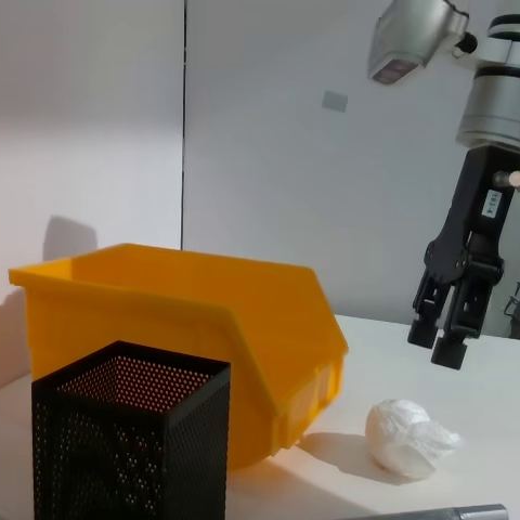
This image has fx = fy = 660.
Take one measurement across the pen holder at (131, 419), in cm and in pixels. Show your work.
Actual size ≈ 9.5 cm
Opposite edges: (33, 431), (226, 431)
Size in pixels = 226 − 33 = 193 px
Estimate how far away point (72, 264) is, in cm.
52.9
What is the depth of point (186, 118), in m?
0.862
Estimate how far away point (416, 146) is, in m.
0.786
